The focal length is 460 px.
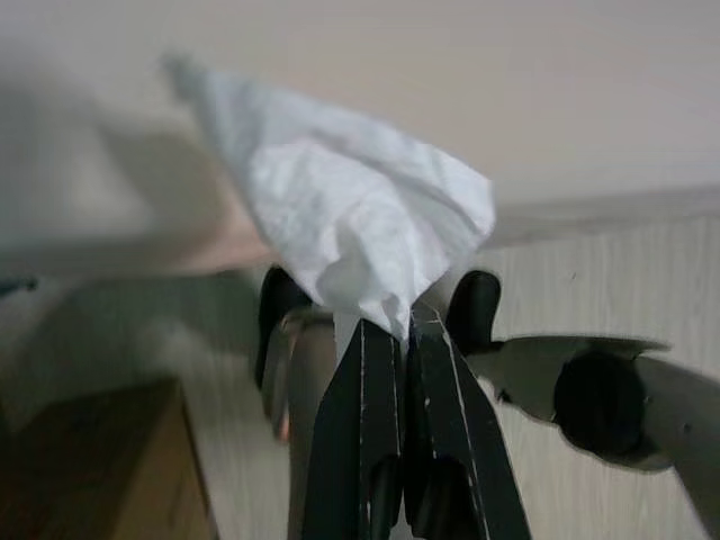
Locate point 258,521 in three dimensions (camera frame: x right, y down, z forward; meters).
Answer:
(-0.166, 0.398, 0.719)

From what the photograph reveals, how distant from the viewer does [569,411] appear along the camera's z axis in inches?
16.28

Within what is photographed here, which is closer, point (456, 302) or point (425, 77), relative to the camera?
point (425, 77)

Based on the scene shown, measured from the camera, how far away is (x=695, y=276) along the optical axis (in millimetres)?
828

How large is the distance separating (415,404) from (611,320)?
83.6 centimetres

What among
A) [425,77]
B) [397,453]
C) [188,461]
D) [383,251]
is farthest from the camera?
[188,461]

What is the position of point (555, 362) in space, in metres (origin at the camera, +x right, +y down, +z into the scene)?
(0.188, 0.091, 0.448)

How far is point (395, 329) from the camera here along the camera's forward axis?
0.084m

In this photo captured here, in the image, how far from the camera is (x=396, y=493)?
0.064 m

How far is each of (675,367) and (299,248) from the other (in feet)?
1.271

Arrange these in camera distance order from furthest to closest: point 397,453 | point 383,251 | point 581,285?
point 581,285 > point 383,251 > point 397,453

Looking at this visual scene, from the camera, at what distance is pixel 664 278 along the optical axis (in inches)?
32.02

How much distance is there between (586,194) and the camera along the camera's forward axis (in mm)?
256

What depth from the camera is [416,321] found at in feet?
0.282

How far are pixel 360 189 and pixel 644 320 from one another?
0.883 m

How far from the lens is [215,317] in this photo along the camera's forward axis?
26.07 inches

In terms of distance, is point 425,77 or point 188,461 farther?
point 188,461

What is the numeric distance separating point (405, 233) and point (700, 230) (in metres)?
0.954

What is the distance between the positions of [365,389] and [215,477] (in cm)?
72.7

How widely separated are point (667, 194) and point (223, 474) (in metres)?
0.683

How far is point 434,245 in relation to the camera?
0.098 m

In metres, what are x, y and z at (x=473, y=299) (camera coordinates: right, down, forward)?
(0.162, 0.044, 0.677)
